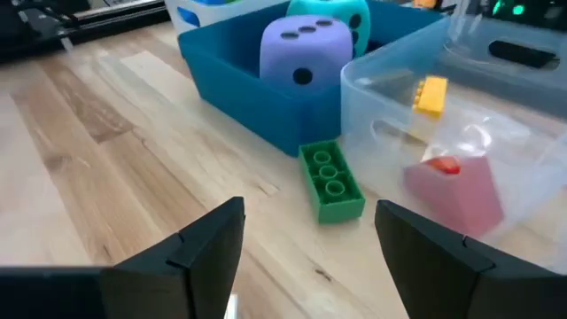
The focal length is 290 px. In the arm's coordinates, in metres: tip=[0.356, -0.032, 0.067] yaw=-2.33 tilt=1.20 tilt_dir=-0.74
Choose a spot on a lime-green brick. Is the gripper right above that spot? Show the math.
Lime-green brick: at (337, 205)
Spot straight below the gripper: (307, 302)
Offset right in the image ≈ 0.023 m
Offset up in the image ≈ 0.055 m
Image right, in the arm's axes = (cos(yaw), sin(yaw)) = (cos(-2.33), sin(-2.33)) = (-0.688, -0.725)
Image up, in the arm's axes = (-sin(yaw), cos(yaw)) = (0.725, -0.688)
Move = offset right × image right + offset up × image up = 0.023 × (-0.688, -0.725) + 0.055 × (0.725, -0.688) = (0.024, -0.055) m
Target = tip + move = (0.356, -0.032) + (0.024, -0.055) = (0.380, -0.087) m
Length of the move = √(0.024² + (-0.055)²) = 0.060 m
Lined up (within 0.02 m)? 0.060 ≥ 0.02, so no
